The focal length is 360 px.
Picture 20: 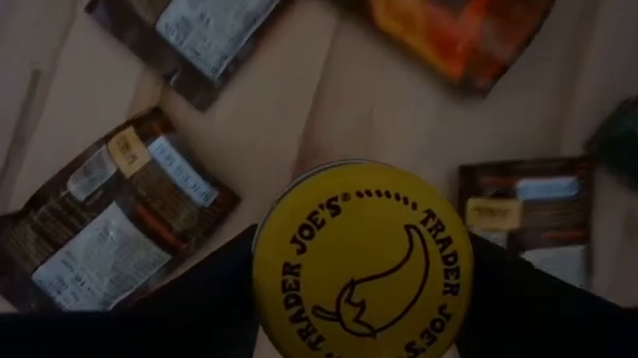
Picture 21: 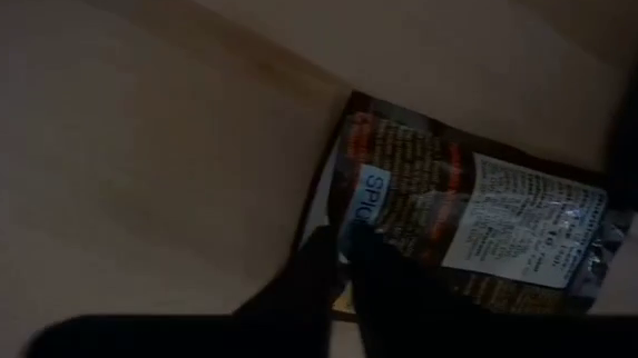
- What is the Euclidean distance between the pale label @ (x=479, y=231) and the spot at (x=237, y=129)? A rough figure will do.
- 3 in
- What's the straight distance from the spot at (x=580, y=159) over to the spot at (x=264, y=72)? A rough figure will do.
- 4 in
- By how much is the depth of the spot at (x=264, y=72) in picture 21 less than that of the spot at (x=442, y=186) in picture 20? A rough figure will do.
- 4 in
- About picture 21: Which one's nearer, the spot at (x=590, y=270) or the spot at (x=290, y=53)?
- The spot at (x=290, y=53)
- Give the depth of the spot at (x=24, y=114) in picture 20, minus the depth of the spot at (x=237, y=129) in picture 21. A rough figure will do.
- 3 in
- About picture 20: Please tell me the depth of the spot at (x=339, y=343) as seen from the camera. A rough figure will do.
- 3 in
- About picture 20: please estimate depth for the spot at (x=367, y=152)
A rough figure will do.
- 8 in
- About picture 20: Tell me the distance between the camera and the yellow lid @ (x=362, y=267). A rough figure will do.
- 3 in
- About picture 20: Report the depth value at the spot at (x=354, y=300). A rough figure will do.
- 3 in
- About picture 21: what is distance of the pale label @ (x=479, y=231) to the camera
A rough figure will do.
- 5 in
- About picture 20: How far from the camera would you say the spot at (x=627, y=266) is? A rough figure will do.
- 8 in
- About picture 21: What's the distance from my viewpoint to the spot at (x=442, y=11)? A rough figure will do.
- 4 in
